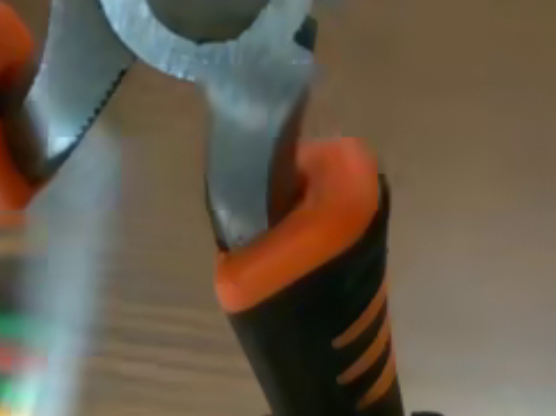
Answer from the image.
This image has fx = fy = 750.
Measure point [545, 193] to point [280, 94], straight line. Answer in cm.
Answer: ~30.5 cm
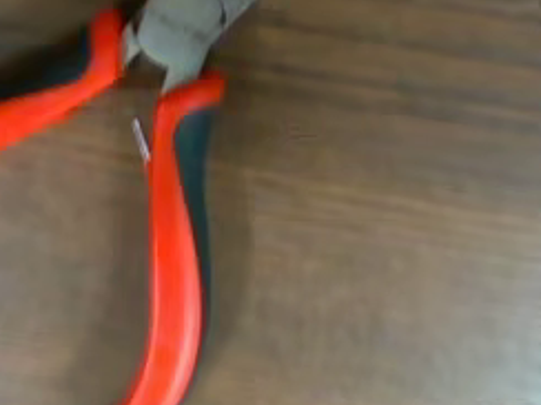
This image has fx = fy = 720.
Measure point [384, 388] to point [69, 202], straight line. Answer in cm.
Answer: ~7.5 cm
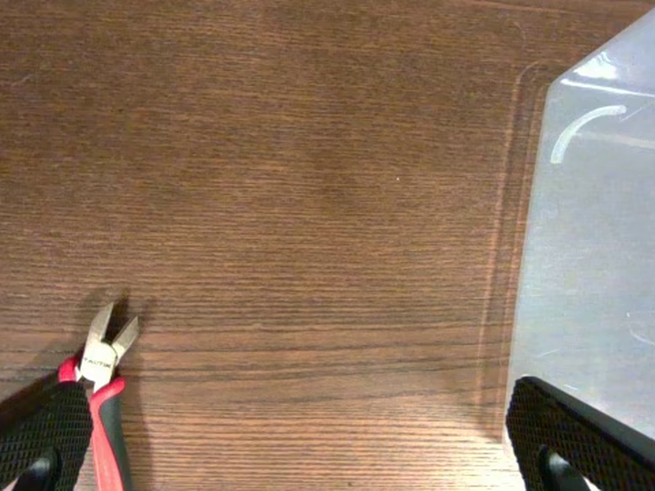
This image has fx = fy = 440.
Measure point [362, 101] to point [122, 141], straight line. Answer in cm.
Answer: ~10.0 cm
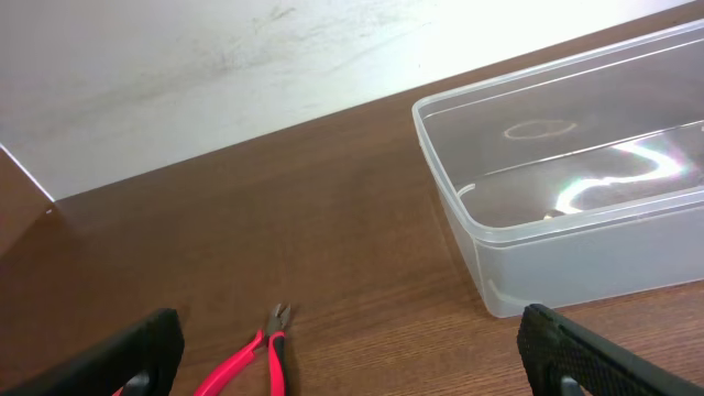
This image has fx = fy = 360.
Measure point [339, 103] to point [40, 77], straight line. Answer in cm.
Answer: ~45.3 cm
